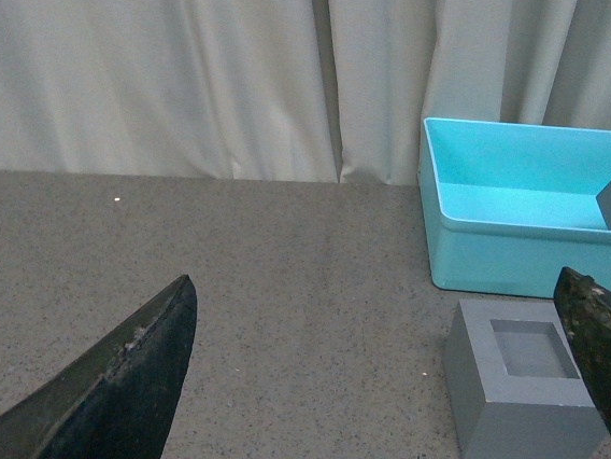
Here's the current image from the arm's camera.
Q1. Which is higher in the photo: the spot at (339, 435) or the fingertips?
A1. the fingertips

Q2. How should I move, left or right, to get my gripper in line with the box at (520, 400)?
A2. right

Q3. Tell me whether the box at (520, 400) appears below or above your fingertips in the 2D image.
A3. below

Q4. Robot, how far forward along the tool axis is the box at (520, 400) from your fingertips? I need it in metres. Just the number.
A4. 0.101

